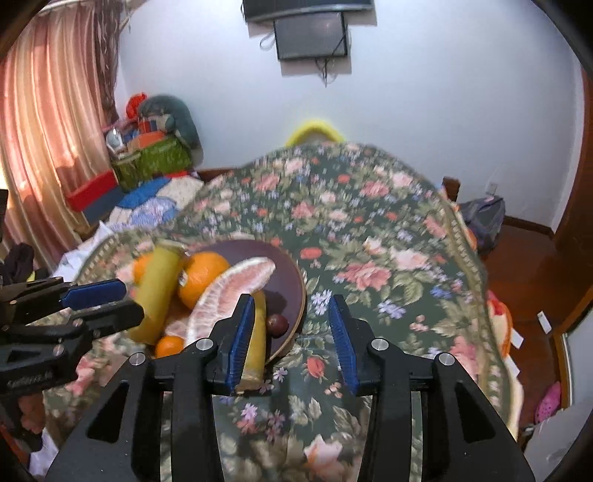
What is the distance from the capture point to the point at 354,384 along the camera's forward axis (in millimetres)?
63

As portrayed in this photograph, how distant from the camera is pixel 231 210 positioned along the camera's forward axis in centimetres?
48.5

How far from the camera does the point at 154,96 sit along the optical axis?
121.2 cm

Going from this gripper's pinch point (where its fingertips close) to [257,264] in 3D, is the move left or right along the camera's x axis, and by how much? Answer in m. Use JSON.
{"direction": "left", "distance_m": 0.031}

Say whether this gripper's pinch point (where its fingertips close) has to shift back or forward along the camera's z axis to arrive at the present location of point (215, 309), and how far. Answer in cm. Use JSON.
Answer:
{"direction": "forward", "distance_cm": 4.4}

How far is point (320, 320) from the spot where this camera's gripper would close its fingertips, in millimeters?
97

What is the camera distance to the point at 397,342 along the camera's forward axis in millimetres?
189

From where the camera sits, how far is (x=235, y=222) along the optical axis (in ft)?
1.48

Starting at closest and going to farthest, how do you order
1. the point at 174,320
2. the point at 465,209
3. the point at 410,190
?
1. the point at 174,320
2. the point at 410,190
3. the point at 465,209

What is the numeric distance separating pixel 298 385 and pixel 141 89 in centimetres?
223.3

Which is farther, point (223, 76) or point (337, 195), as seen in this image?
point (223, 76)

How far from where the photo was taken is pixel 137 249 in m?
0.34

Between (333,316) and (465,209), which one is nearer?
(333,316)

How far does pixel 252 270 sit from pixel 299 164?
0.41 meters

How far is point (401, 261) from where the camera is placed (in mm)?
278

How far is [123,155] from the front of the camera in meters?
1.24

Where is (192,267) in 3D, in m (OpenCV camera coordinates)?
(-0.097, 0.022, 0.214)

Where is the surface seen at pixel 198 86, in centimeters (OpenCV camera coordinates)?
(-64.2, -111.8, 123.5)

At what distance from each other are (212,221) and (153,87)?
1752mm

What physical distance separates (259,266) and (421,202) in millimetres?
384

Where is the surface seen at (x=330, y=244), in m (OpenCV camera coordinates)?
(0.058, -0.002, 0.325)

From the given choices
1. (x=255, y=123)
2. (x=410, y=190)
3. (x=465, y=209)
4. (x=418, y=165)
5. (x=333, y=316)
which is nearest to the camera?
(x=333, y=316)

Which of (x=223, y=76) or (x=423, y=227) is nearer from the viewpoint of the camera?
(x=423, y=227)

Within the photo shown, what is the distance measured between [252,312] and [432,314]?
0.653 ft

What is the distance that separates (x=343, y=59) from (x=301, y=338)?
1.37 metres

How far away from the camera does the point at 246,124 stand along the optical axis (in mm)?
1359

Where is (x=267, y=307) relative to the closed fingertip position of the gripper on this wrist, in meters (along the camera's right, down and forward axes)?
(-0.024, 0.026, 0.098)
